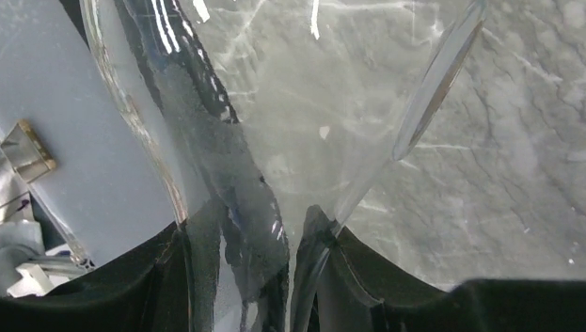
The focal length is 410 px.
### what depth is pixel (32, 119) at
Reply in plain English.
That's 51.8 cm.

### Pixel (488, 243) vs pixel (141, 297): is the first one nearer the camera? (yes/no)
No

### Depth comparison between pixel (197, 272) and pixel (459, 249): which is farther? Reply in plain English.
Pixel (459, 249) lies farther out.

